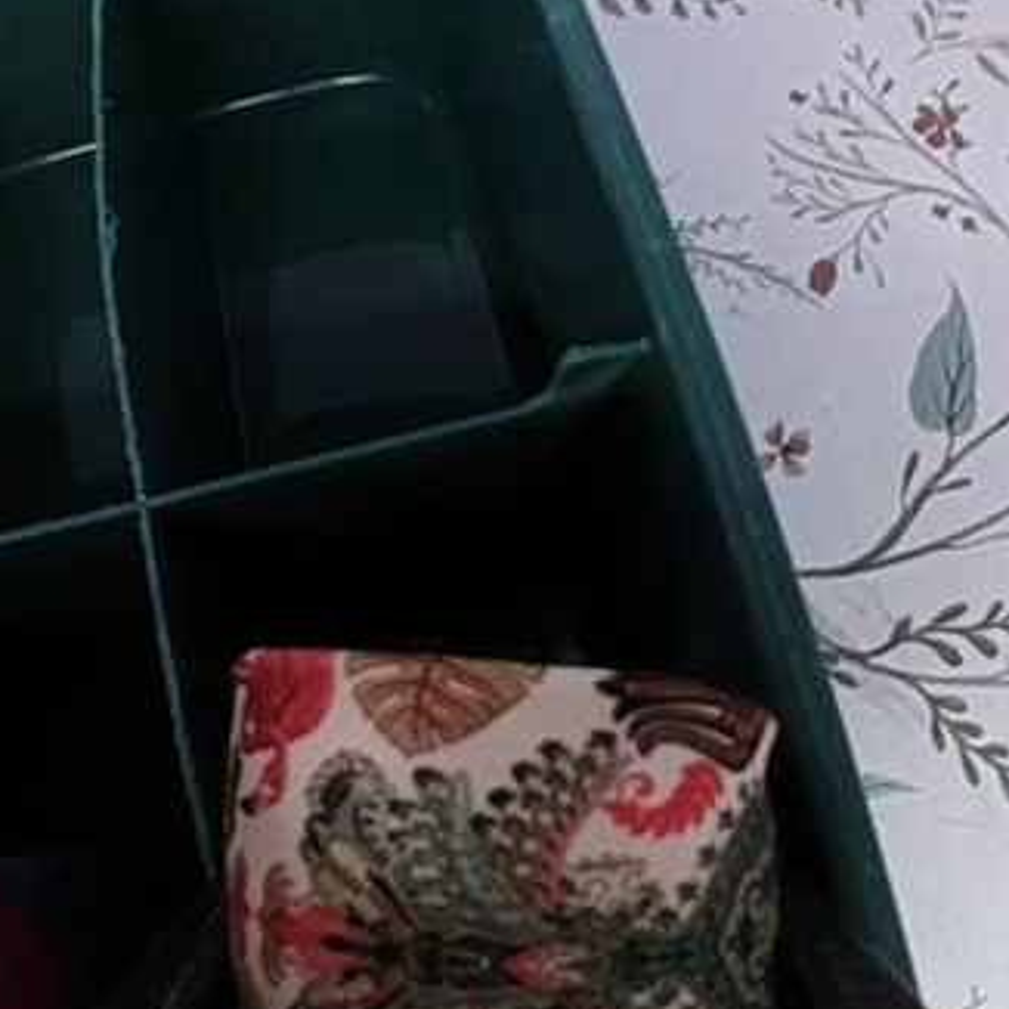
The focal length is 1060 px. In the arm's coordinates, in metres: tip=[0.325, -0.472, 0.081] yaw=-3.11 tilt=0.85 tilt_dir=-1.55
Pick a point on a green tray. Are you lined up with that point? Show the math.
Green tray: at (140, 270)
Where the gripper would land if lowered straight down: (511, 930)
Error right in the image ≈ -0.053 m
Error up in the image ≈ 0.086 m
Image right, in the arm's axes = (cos(yaw), sin(yaw)) = (cos(-3.11), sin(-3.11)) = (-1.000, -0.032)
Image up, in the arm's axes = (-sin(yaw), cos(yaw)) = (0.032, -1.000)
Move = error right · image right + error up · image up = -0.053 · (-1.000, -0.032) + 0.086 · (0.032, -1.000) = (0.056, -0.084) m
Target = tip + move = (0.325, -0.472) + (0.056, -0.084) = (0.381, -0.556) m
Length of the move = √(0.056² + (-0.084)²) = 0.101 m
Lined up (within 0.02 m)? 0.101 ≥ 0.02, so no
